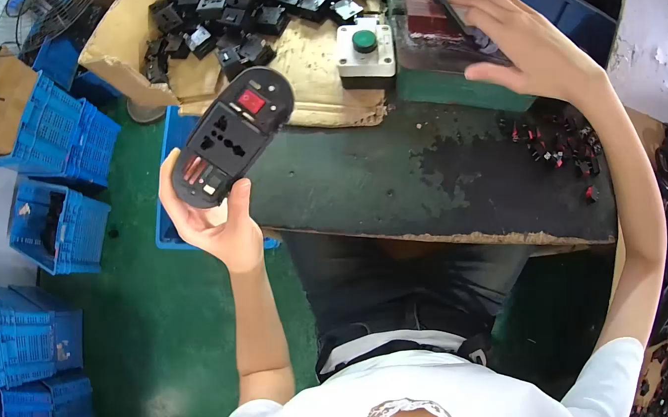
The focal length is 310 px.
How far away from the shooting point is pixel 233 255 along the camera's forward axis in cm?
24.6

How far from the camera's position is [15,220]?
929mm

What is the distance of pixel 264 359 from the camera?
0.34 m

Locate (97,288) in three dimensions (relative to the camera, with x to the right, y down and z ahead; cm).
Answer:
(-114.9, 43.2, 114.6)

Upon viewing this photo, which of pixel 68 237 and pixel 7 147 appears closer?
pixel 7 147

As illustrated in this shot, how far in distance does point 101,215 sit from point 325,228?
1281mm

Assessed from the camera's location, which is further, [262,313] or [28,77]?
[28,77]

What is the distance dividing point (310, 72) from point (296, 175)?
0.463 ft

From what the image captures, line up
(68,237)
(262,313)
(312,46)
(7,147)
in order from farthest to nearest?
(68,237) > (7,147) > (312,46) > (262,313)

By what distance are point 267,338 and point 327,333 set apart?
164 millimetres

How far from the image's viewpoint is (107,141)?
3.804 ft

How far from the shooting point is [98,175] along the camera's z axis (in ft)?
3.59

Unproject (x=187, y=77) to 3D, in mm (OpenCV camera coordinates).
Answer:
(-215, -199, 390)

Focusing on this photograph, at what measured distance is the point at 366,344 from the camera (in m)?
0.41

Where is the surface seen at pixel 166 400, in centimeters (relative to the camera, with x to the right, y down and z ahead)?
(-67.8, 87.2, 99.6)

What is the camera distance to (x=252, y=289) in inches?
11.61

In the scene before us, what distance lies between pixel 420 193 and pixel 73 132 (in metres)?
1.40

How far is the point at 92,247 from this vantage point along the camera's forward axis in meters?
1.06

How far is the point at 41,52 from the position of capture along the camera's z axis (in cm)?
76.4

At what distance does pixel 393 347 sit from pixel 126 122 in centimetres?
153.3

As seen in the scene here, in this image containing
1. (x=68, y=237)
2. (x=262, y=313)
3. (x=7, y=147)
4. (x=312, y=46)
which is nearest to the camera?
(x=262, y=313)

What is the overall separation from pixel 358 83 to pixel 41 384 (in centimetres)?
172.2
